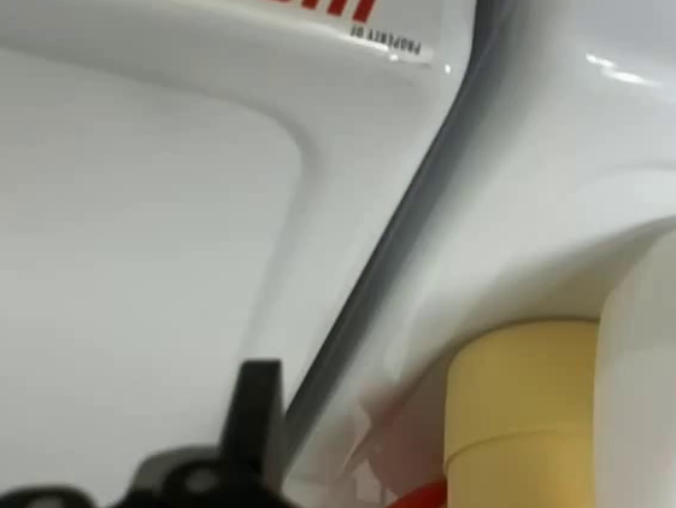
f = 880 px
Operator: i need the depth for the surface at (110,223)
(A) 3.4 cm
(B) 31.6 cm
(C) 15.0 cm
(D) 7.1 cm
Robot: B
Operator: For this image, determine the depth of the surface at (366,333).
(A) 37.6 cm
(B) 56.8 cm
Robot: A
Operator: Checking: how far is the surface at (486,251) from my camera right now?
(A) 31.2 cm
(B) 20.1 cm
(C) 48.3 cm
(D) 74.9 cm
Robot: A
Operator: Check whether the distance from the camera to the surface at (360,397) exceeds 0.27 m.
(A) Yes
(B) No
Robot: A
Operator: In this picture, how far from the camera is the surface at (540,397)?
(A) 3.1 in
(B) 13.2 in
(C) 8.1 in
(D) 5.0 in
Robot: B
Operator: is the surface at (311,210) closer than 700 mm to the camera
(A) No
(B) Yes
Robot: B
